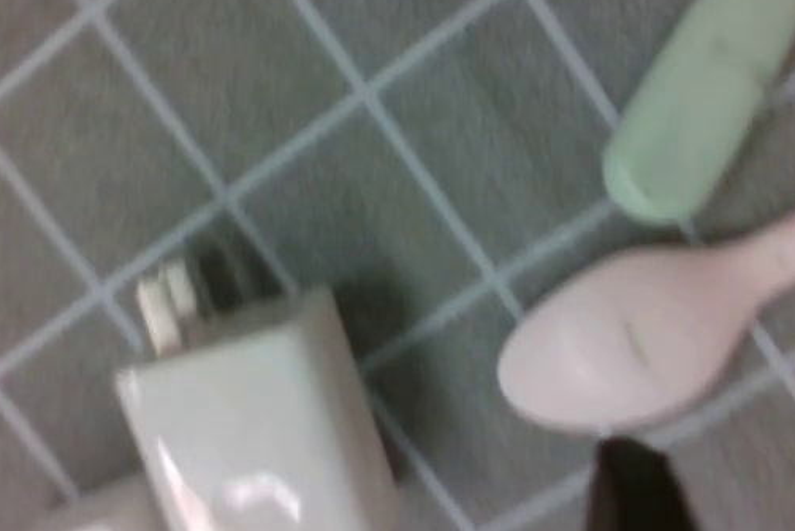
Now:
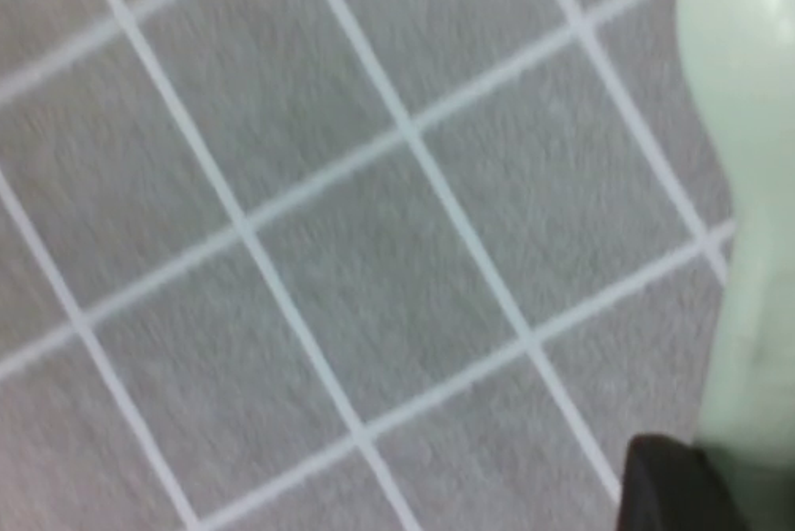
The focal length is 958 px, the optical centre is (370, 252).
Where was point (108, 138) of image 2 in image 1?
out of view
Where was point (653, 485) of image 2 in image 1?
on the gripper
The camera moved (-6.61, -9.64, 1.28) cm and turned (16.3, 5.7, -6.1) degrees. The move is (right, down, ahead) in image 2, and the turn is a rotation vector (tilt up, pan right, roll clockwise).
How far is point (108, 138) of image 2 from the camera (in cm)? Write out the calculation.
Same point in image 1: out of view, so can't triangulate
Estimated depth: about 20.7 cm
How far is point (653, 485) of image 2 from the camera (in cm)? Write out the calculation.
Same point in image 1: it moves with the camera, so can't triangulate
Estimated depth: about 10.1 cm
